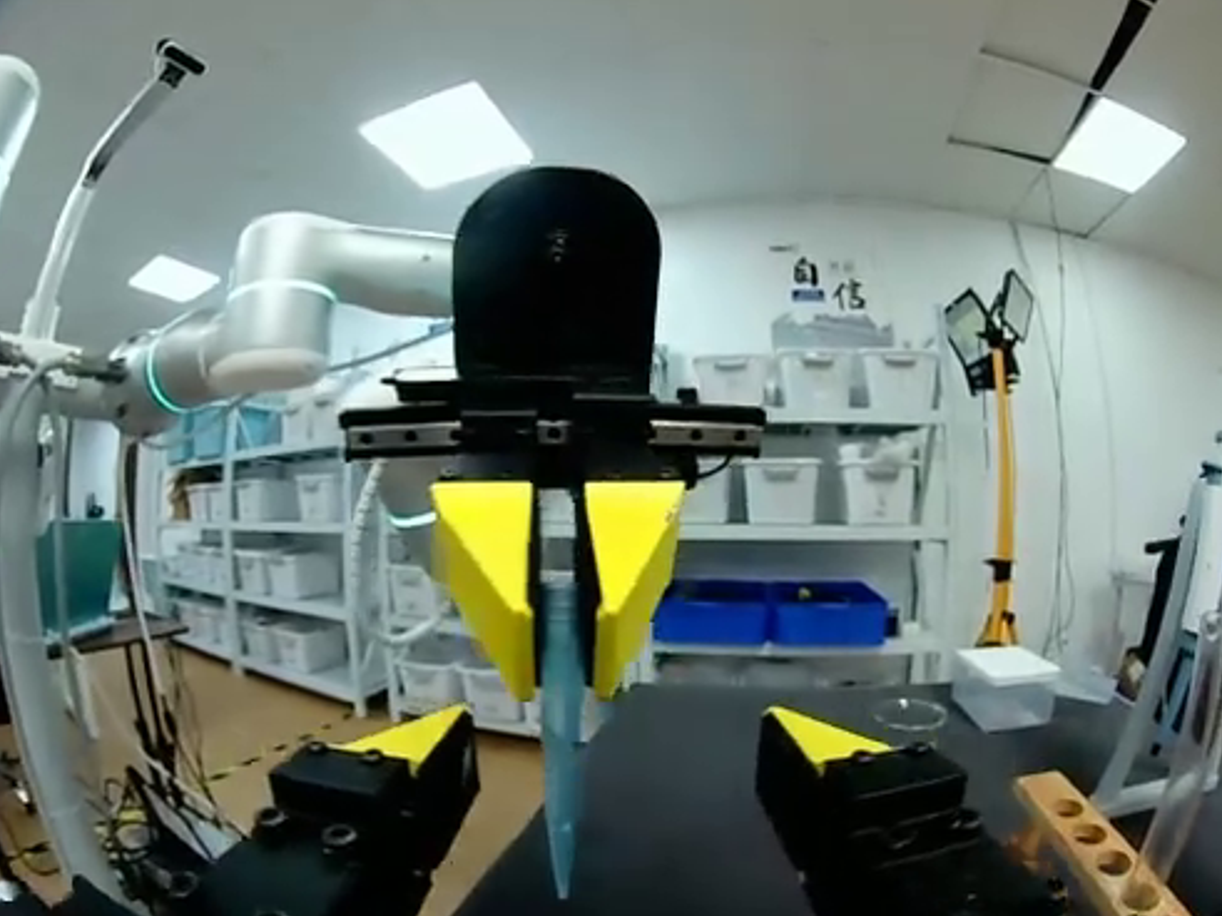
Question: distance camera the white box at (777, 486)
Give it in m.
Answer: Looks like 1.797 meters.

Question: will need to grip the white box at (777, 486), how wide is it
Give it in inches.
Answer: roughly 9.6 inches

